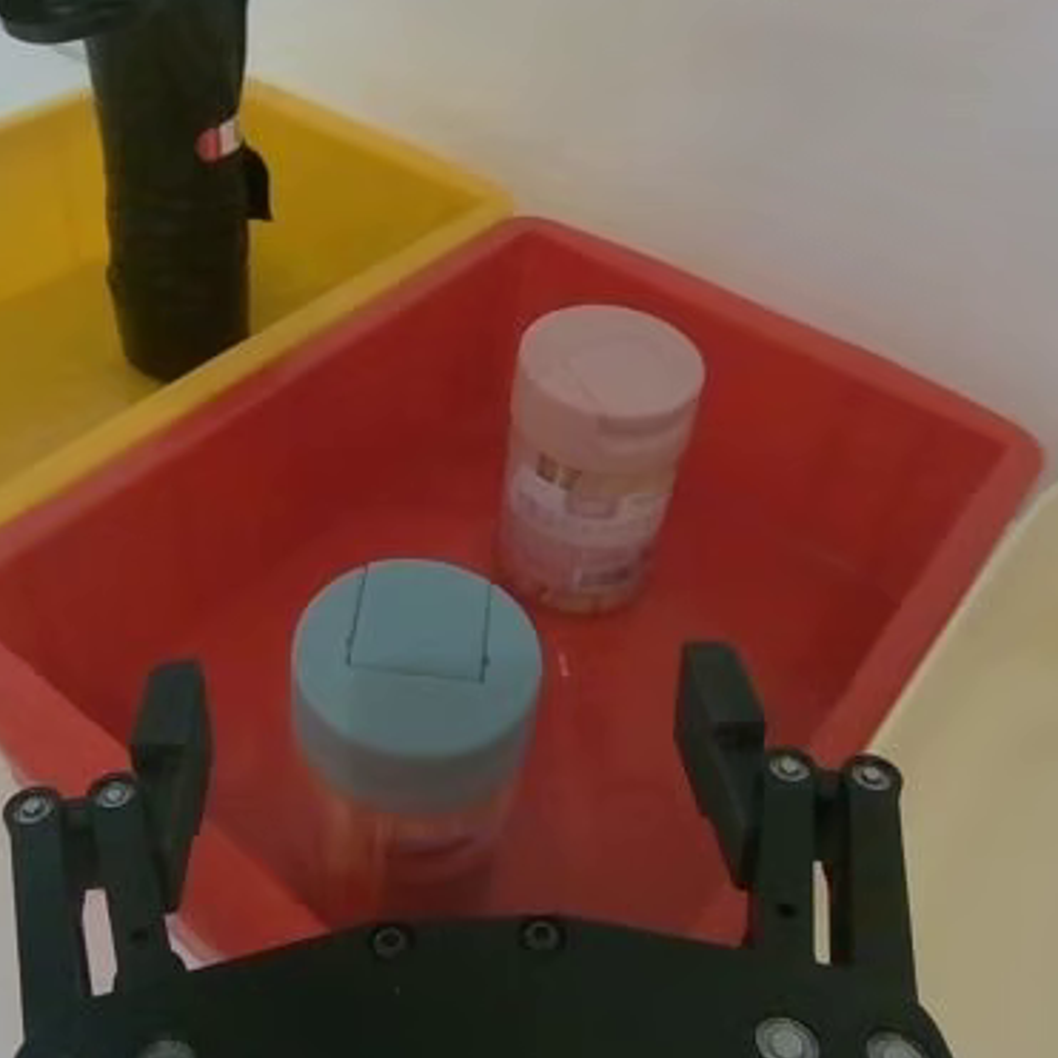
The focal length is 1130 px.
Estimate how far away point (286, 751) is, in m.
0.294
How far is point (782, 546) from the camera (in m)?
0.355
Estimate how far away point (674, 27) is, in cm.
39.0
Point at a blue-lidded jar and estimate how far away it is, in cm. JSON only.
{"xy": [414, 682], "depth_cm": 21.3}
